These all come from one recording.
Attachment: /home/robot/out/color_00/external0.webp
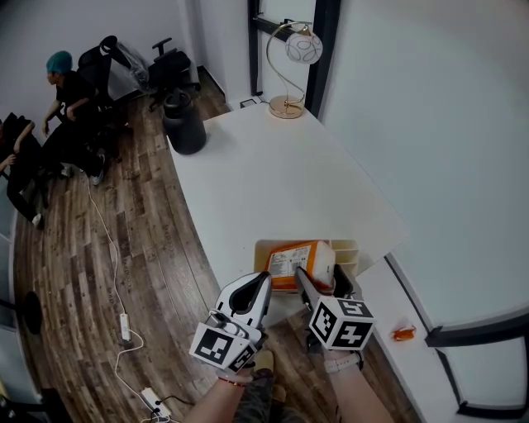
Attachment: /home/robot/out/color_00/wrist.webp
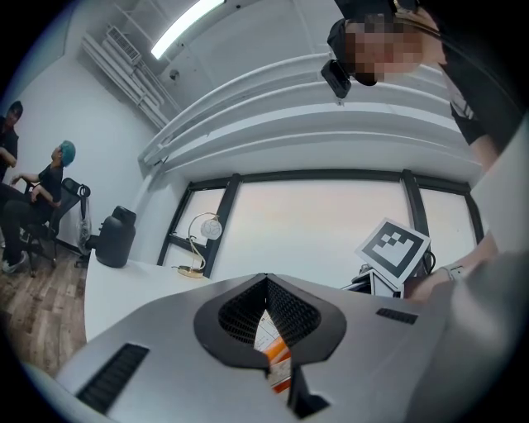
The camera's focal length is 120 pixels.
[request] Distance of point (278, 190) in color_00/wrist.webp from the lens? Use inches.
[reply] I'd say 46.3 in.
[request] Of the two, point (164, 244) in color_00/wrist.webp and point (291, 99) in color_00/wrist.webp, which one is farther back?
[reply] I think point (164, 244) in color_00/wrist.webp.
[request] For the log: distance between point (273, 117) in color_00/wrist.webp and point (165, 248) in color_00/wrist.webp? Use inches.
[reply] I'd say 79.6 in.
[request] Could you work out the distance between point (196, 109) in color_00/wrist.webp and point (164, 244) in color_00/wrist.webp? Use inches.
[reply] Close to 65.5 in.
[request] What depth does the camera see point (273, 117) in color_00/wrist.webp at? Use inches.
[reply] Roughly 36.4 in from the viewpoint.
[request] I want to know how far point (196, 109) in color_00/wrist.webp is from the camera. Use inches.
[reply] That's 34.1 in.
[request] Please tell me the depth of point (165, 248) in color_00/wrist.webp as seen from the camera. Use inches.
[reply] Looks like 55.9 in.
